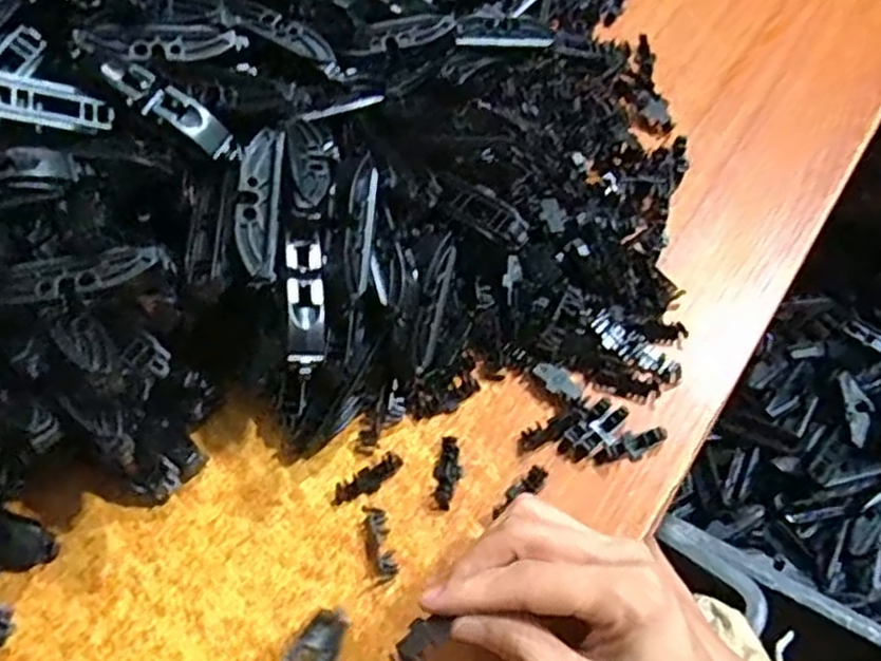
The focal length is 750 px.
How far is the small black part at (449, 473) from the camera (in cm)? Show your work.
Edges: (456, 437), (438, 509)
Actual size ≈ 3.5 cm
Apparent size = √((456 − 438)² + (509 − 437)²) = 74 px
Depth = focal length × actual size ÷ apparent size = 750 × 3.5 ÷ 74 = 35.5 cm
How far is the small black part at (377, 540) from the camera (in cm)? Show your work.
Edges: (369, 506), (385, 581)
Actual size ≈ 3.5 cm
Apparent size = √((385 − 369)² + (581 − 506)²) = 77 px
Depth = focal length × actual size ÷ apparent size = 750 × 3.5 ÷ 77 = 34.1 cm
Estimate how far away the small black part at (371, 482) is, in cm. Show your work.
Edges: (331, 503), (402, 459)
Actual size ≈ 4.0 cm
Apparent size = √((402 − 331)² + (503 − 459)²) = 84 px
Depth = focal length × actual size ÷ apparent size = 750 × 4.0 ÷ 84 = 35.7 cm
